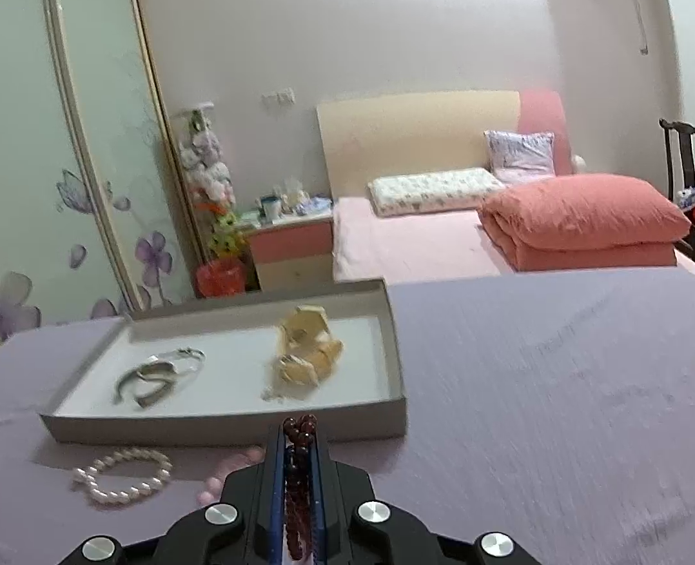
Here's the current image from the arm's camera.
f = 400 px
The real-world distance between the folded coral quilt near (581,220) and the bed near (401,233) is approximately 75 centimetres.
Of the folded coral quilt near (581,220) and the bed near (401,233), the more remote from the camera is the bed.
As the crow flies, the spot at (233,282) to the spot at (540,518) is 199 centimetres.
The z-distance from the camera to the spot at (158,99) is 201 centimetres.
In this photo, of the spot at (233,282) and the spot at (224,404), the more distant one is the spot at (233,282).
